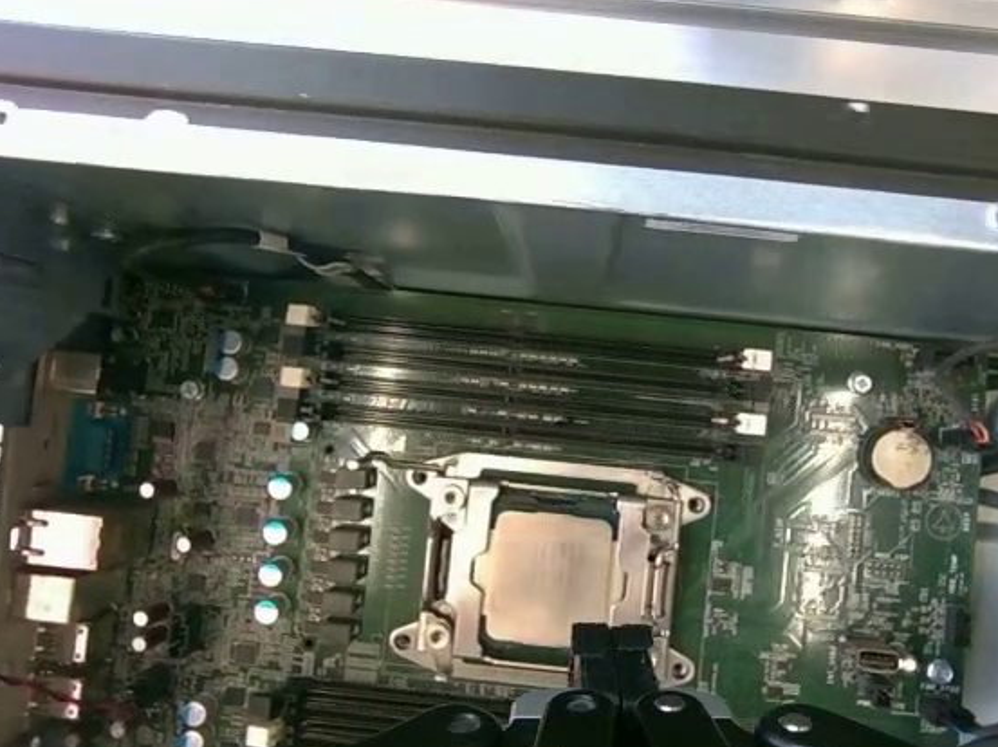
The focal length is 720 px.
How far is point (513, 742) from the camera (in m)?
0.108
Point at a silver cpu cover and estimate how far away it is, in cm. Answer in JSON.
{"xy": [524, 563], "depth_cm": 23.5}
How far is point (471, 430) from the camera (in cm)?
24.3
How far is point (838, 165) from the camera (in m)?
0.097
